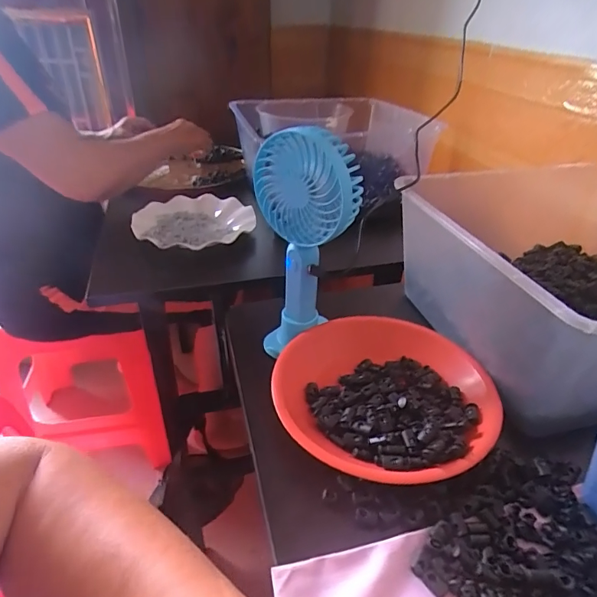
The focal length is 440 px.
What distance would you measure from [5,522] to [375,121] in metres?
0.875

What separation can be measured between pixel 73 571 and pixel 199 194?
2.056ft

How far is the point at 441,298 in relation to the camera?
475 mm

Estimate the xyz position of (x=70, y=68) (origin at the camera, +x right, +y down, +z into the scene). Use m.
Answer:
(-0.648, -0.655, 1.258)

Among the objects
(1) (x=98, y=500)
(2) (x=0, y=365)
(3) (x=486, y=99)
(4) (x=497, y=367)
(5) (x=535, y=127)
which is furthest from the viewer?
(2) (x=0, y=365)

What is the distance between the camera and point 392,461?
0.333 meters

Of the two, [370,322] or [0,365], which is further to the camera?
[0,365]

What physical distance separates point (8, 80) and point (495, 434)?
74.9cm

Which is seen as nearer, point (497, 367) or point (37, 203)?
point (497, 367)

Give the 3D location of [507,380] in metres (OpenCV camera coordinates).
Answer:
(0.183, 0.072, 0.388)

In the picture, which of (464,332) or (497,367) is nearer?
(497,367)

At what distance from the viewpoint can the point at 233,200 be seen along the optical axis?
74.5 centimetres

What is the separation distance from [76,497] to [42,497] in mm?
23

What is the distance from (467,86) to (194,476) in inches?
35.28

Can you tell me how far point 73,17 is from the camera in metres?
1.002

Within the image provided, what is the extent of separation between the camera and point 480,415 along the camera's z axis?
1.233ft

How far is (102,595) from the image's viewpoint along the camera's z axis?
0.233m

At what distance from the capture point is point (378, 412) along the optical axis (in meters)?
0.372

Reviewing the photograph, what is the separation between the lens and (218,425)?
48.34 inches

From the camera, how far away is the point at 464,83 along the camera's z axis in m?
0.795

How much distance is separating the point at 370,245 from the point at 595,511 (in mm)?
512

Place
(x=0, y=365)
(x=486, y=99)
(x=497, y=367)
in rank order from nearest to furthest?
(x=497, y=367) < (x=486, y=99) < (x=0, y=365)

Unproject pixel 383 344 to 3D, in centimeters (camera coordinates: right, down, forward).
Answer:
(8.9, 4.8, 46.1)
